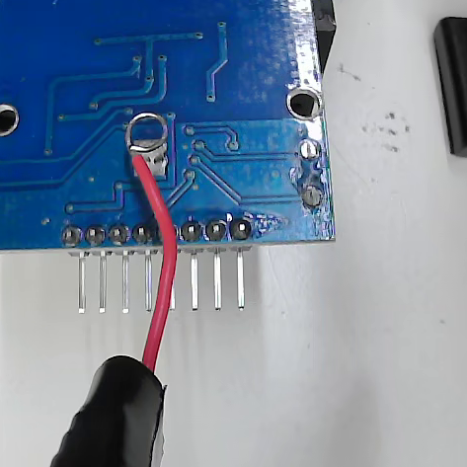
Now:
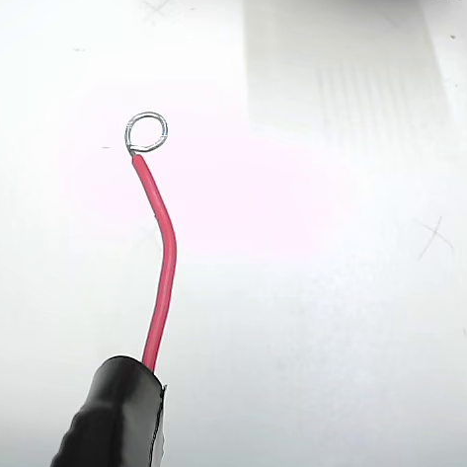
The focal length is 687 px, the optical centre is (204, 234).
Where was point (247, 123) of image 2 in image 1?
[4, 398]
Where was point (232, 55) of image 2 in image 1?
out of view
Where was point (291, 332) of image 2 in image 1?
out of view
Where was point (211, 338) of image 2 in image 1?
out of view
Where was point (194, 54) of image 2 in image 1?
out of view
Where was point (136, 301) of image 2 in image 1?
out of view
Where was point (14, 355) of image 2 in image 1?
out of view
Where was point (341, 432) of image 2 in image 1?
out of view
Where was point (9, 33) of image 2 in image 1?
out of view
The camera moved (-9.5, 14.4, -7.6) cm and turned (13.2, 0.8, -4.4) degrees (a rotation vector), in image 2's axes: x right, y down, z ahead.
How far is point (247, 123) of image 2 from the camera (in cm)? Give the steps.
Same point in image 1: (4, 398)
Lens distortion: too large to triangulate
Depth by eye: about 27.5 cm
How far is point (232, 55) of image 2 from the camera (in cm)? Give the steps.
Same point in image 1: out of view, so can't triangulate
Depth by eye: about 29.1 cm
